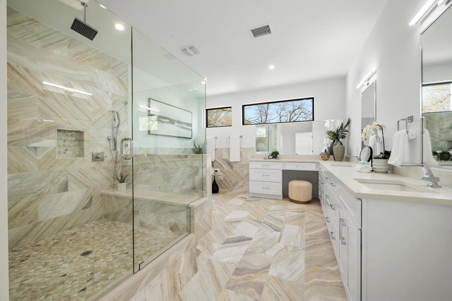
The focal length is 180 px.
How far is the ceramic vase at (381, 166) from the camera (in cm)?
190.8
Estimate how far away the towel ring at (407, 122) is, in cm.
153.6
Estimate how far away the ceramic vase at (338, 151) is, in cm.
353.5
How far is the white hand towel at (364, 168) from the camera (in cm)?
198.0
